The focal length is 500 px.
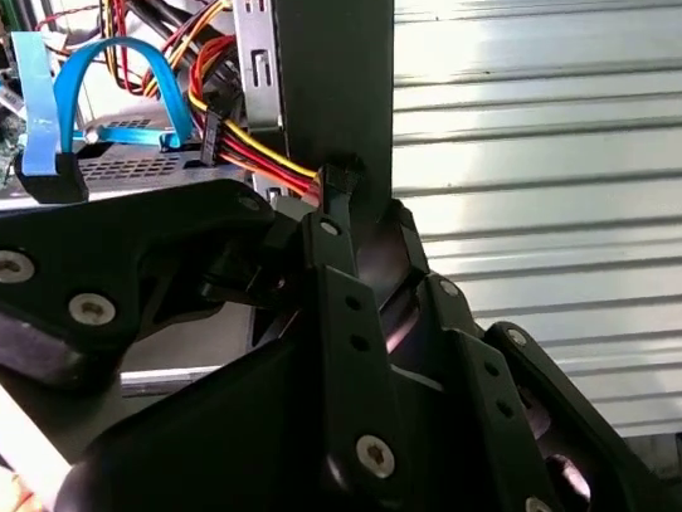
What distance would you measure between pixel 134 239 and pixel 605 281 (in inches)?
17.26

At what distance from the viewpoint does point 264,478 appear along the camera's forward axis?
2.52 inches

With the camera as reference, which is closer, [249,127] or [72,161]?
[72,161]

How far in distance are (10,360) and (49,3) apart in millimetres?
300

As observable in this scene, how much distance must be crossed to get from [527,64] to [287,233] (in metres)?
0.284

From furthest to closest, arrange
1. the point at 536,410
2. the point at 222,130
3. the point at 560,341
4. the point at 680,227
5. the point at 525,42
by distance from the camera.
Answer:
the point at 560,341 > the point at 680,227 > the point at 525,42 > the point at 222,130 > the point at 536,410

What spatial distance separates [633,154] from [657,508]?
13.90 inches

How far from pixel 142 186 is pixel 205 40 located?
87 mm

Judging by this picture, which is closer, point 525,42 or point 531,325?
point 525,42

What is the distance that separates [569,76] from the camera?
1.121ft

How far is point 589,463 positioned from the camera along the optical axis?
96 millimetres

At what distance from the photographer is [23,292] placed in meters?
0.065

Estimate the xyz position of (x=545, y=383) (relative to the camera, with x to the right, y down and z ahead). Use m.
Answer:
(0.044, 0.028, 0.110)

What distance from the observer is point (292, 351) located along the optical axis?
0.284 feet

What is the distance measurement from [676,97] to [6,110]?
0.448 meters

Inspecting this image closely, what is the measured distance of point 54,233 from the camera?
7.6 cm

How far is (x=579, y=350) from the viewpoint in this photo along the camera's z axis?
472 millimetres

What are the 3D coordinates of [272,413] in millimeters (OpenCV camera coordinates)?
(-10, 23, 74)

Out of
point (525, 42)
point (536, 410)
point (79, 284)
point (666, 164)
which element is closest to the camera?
point (79, 284)

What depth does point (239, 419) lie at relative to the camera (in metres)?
0.070

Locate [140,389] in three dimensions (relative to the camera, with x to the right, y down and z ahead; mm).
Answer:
(-90, 60, 219)

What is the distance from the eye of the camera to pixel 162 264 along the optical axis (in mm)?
91
